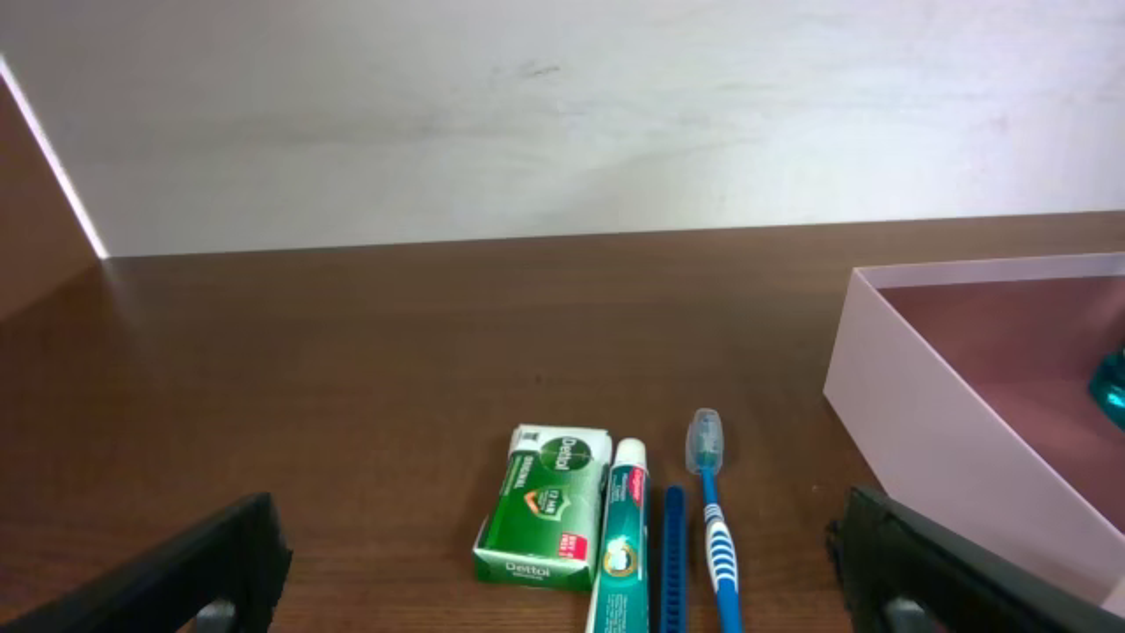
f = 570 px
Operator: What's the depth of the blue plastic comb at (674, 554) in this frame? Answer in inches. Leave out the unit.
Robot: 10.8
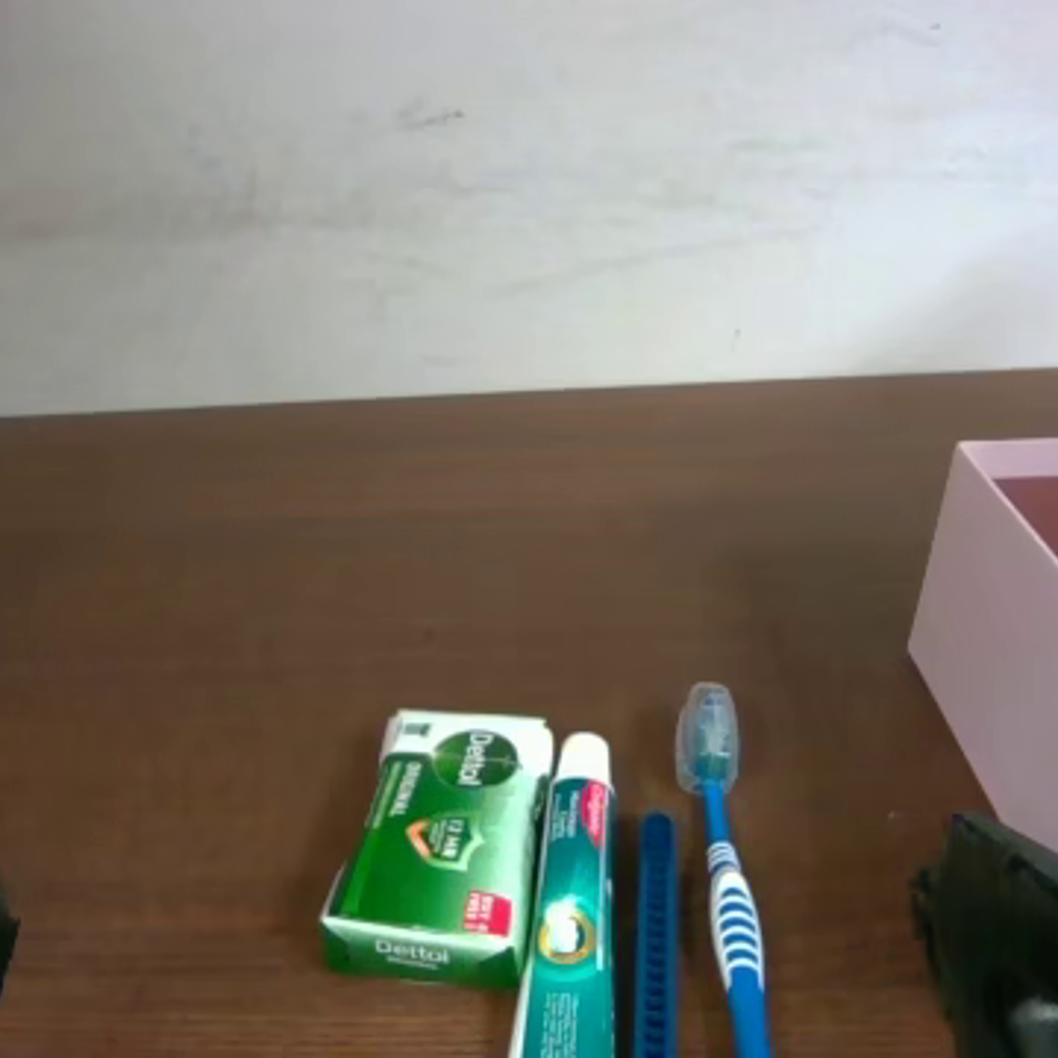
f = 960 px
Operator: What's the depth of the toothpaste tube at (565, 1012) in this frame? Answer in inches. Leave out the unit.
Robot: 9.7
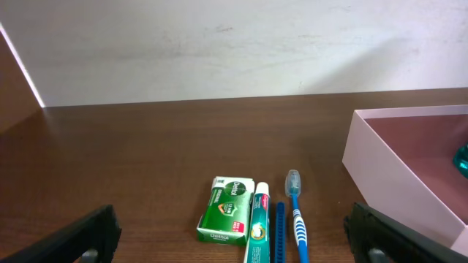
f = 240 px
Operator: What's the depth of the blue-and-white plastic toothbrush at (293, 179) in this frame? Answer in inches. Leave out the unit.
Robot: 12.8
